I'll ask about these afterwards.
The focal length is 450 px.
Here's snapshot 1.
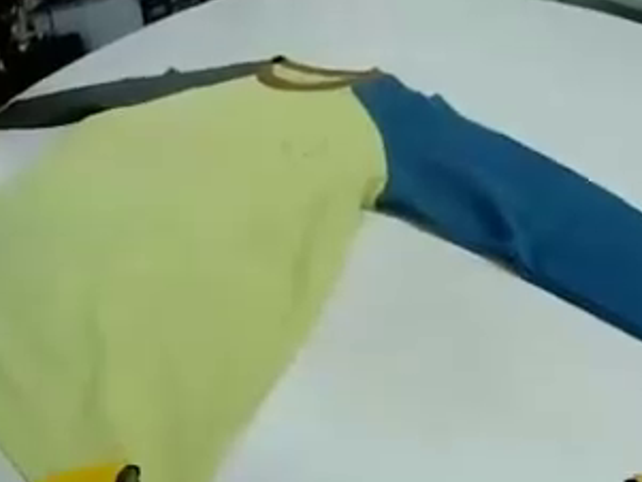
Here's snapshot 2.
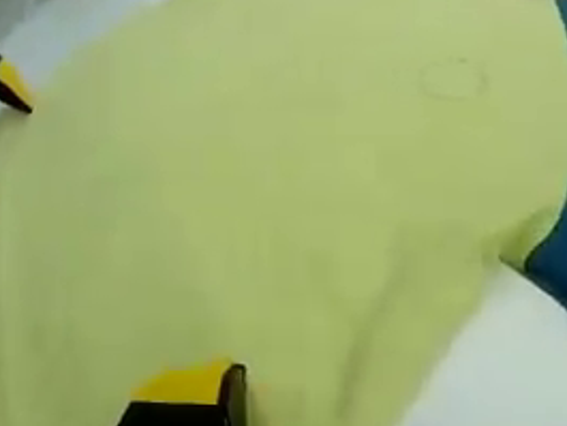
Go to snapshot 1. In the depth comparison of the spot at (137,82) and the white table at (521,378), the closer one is the white table at (521,378).
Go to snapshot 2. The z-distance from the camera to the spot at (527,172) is 144 mm.
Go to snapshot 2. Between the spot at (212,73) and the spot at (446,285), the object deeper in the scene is the spot at (212,73).
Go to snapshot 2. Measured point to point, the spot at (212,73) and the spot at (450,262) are 181 mm apart.
